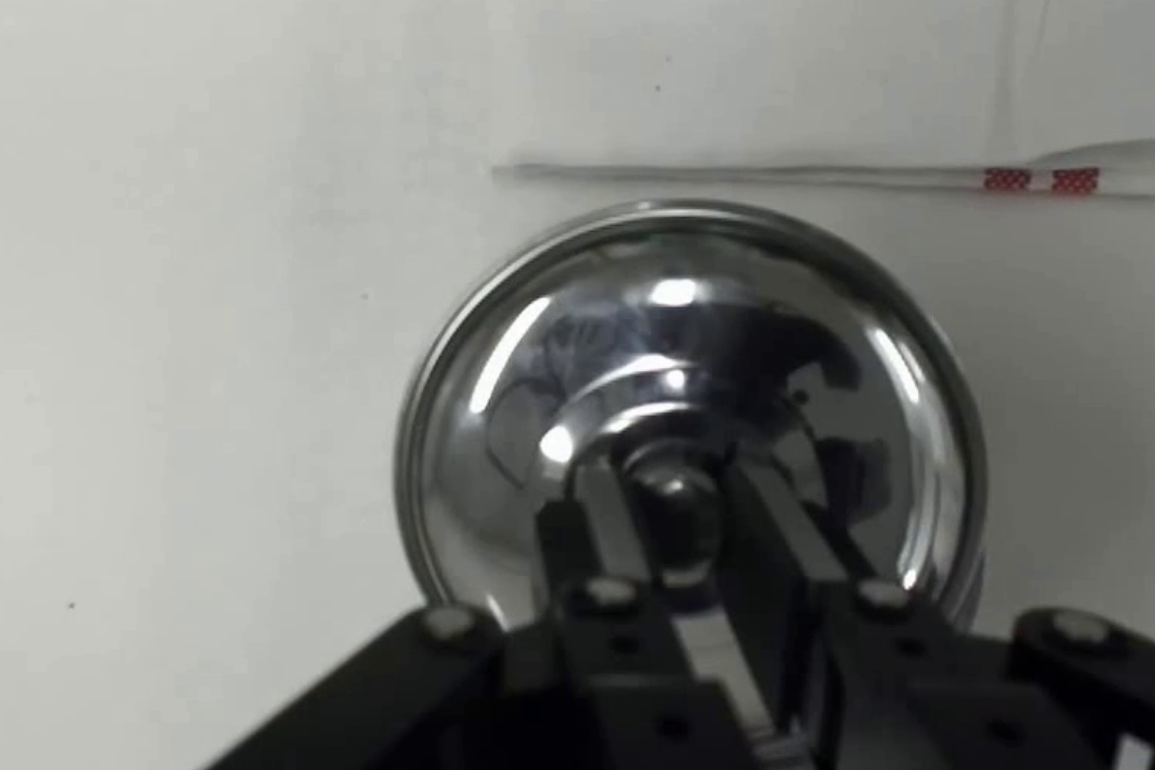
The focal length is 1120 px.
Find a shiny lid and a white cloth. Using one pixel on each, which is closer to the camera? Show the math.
Shiny lid: pixel (694, 315), depth ≈ 18.5 cm
White cloth: pixel (899, 25), depth ≈ 25.3 cm
Comparison: 18.5 < 25.3
Closer: shiny lid
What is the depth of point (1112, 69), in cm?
24.5
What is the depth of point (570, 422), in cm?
18.9
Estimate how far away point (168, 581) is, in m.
0.308
